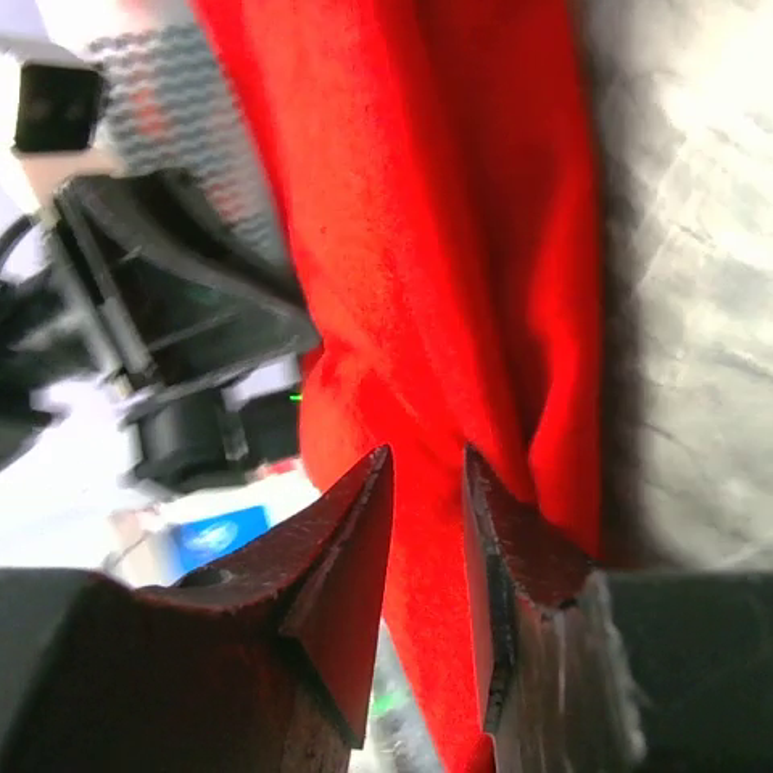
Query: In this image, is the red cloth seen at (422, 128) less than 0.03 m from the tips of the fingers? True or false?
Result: false
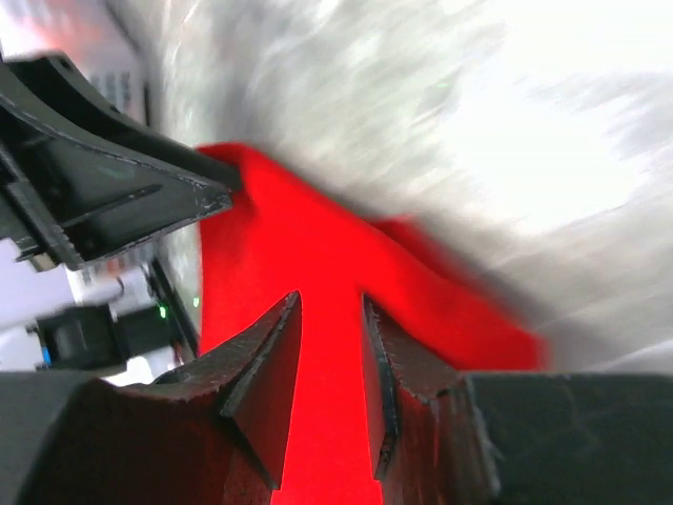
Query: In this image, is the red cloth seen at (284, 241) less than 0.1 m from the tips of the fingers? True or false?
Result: true
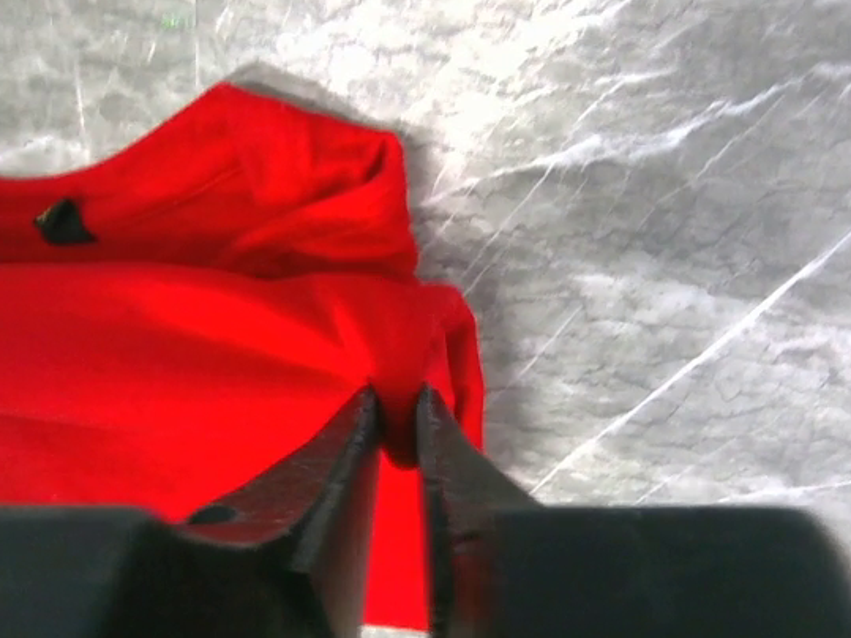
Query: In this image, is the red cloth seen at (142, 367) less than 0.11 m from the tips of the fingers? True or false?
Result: true
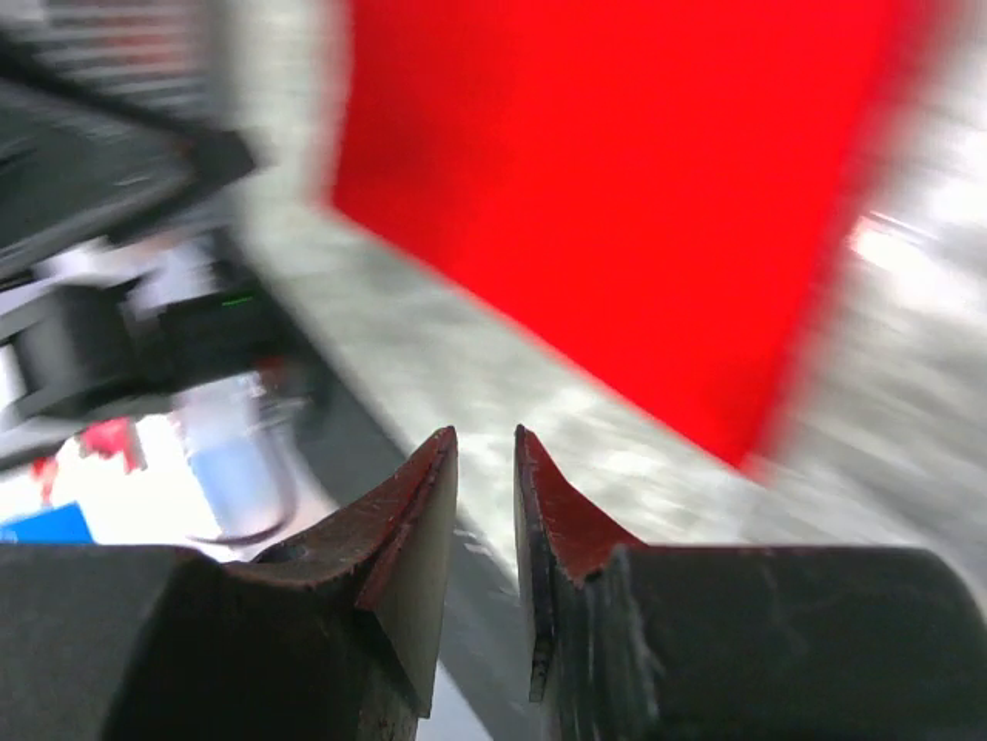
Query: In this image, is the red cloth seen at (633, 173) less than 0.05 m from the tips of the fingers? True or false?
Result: false
